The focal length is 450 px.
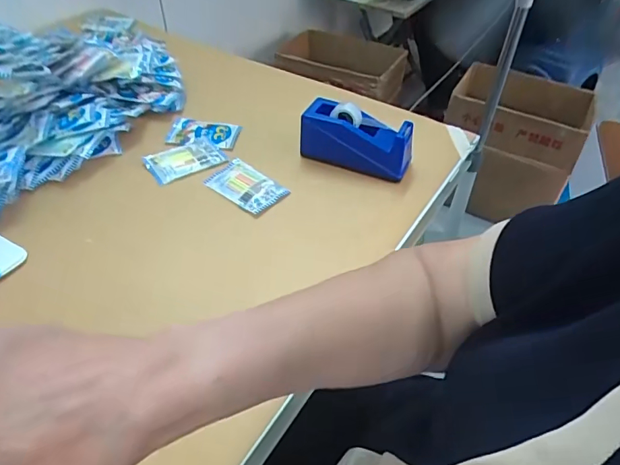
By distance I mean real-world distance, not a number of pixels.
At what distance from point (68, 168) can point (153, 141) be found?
4.78 inches

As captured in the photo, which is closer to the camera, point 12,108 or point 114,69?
point 12,108

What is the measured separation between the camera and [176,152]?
64.5 cm

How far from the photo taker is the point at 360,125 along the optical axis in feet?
2.007

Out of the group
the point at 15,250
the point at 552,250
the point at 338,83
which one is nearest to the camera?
the point at 552,250

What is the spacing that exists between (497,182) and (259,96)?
41.00 inches

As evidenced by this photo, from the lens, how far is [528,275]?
0.866 feet

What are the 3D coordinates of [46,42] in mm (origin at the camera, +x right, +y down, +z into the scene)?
(-382, -276, 656)

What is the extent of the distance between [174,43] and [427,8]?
111.2 cm

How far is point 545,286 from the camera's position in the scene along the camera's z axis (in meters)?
0.253

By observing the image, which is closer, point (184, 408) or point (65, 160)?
point (184, 408)

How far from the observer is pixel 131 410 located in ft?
0.604

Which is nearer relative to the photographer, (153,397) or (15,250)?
(153,397)

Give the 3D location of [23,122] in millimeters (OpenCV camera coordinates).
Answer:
(-375, -145, 595)

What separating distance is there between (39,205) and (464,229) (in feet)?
3.807

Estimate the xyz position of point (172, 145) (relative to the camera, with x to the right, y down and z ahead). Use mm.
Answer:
(-202, -128, 665)

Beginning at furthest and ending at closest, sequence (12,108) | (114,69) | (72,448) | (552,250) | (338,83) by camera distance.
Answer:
(338,83) > (114,69) > (12,108) > (552,250) > (72,448)

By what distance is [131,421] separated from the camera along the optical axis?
0.600ft

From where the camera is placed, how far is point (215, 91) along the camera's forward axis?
1.015 meters

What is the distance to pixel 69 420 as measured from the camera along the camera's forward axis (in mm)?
176

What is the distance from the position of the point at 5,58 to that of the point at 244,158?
1.046 feet

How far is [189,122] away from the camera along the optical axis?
0.703 m

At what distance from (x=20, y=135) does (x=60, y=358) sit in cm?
48.7
